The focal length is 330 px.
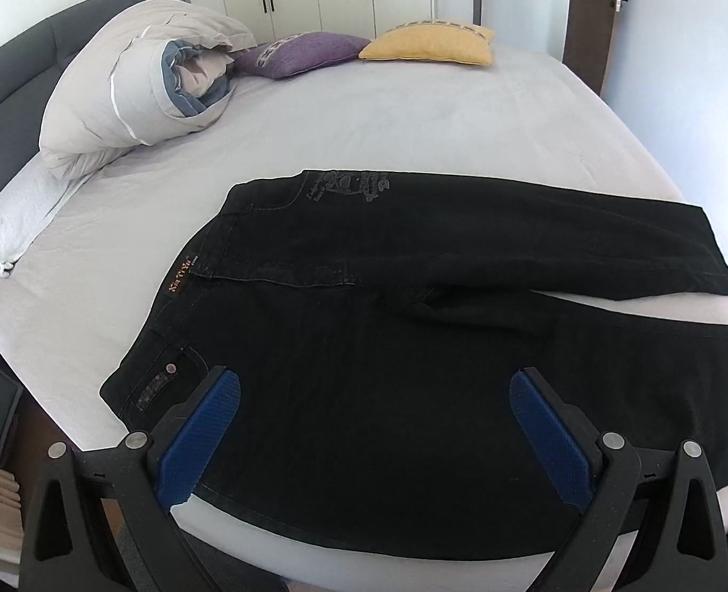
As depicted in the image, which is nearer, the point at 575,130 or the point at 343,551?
the point at 343,551

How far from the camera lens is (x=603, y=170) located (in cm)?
49.8

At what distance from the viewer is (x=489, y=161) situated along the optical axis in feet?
1.72

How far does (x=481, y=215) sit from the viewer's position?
40.3 cm

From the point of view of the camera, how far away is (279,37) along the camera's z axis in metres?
1.99

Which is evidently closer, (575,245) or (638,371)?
(638,371)

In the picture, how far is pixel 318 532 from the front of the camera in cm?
20.8

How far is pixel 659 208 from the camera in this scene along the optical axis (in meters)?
0.37

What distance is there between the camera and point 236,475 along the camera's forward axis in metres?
0.24

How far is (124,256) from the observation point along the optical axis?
47.2cm

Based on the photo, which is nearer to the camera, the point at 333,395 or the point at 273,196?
the point at 333,395

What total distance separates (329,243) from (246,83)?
3.243ft

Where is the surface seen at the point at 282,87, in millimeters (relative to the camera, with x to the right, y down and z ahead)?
(-263, -644, 866)

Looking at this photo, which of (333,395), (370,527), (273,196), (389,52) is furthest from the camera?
(389,52)

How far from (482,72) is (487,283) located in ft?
2.96

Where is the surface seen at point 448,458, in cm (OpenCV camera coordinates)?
(6.5, 12.8, 23.3)

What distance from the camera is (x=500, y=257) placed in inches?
14.24

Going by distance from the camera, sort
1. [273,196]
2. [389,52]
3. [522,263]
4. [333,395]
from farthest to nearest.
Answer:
1. [389,52]
2. [273,196]
3. [522,263]
4. [333,395]

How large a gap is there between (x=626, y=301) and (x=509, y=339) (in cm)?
17.8

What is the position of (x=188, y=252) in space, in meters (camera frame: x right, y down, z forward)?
(-0.232, -0.055, 0.392)

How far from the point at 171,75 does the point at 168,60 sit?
0.162 feet

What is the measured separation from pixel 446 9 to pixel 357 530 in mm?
3299

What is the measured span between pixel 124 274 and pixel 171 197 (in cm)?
19.5
